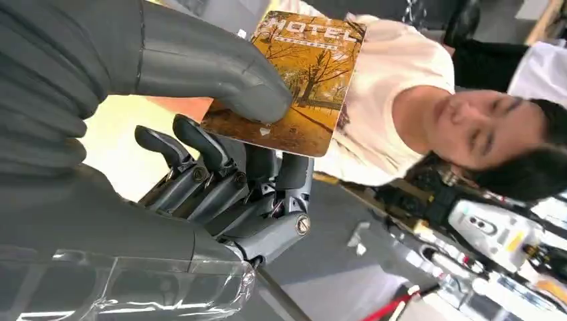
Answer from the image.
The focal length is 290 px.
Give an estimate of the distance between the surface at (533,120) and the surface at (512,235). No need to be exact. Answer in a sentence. Measured point to point, the surface at (533,120) and the surface at (512,235) are 5 ft apart.
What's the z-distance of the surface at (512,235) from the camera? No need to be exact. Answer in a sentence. Looking through the camera, the surface at (512,235) is about 5 ft away.
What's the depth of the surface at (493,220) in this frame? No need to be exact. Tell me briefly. The scene depth at the surface at (493,220) is 5 ft.
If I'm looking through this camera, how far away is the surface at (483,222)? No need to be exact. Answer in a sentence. The surface at (483,222) has a depth from the camera of 5 ft.
